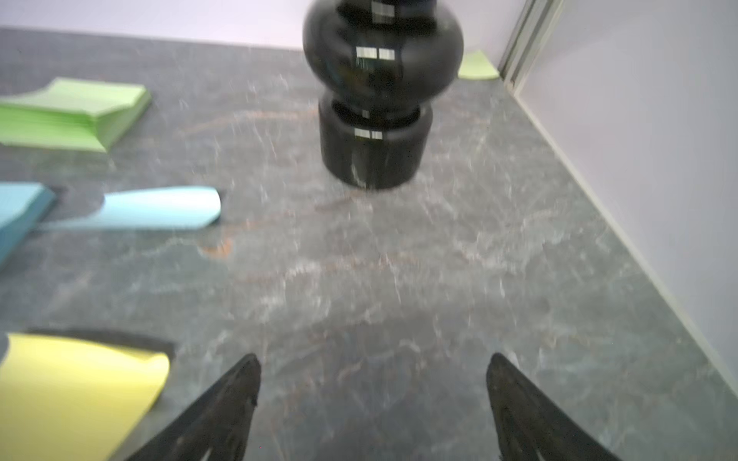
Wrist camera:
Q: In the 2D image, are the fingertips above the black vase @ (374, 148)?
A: no
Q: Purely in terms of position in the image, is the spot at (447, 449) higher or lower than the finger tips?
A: lower
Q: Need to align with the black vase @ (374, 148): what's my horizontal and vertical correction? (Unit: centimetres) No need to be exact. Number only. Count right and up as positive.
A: [+0, +5]
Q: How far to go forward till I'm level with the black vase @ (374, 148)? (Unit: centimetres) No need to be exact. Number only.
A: 12
